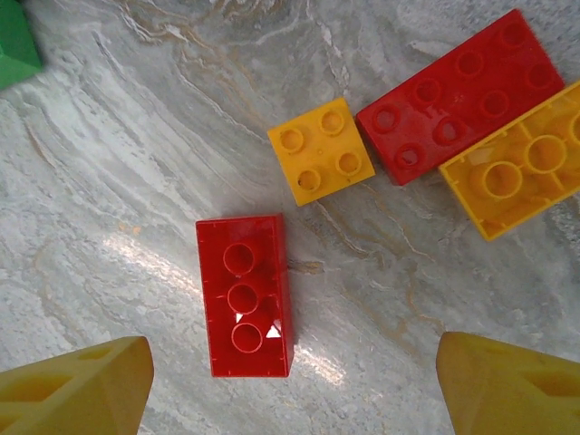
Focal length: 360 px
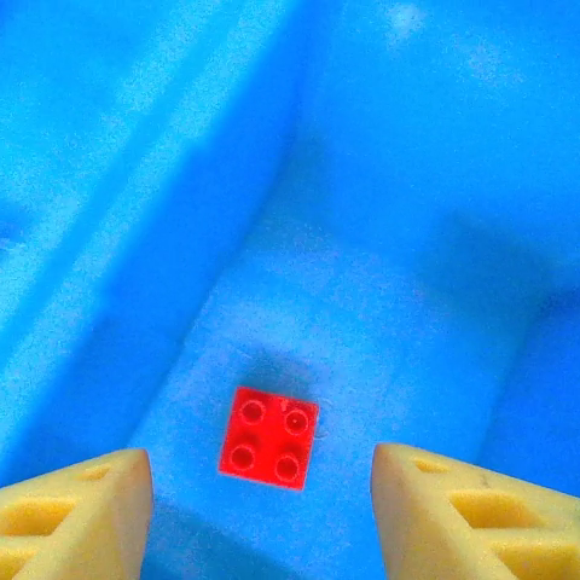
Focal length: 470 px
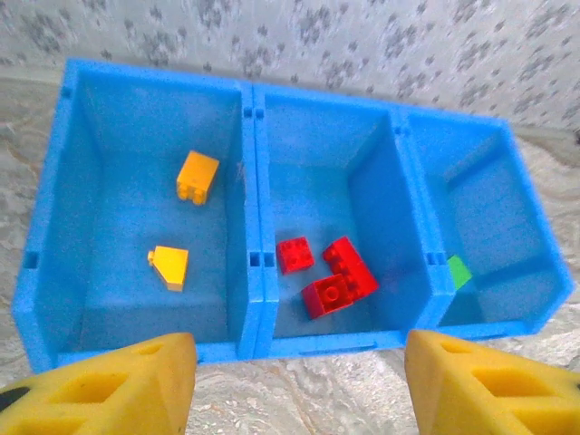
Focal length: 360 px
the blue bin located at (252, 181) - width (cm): 24.6
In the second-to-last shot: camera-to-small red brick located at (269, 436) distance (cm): 17.3
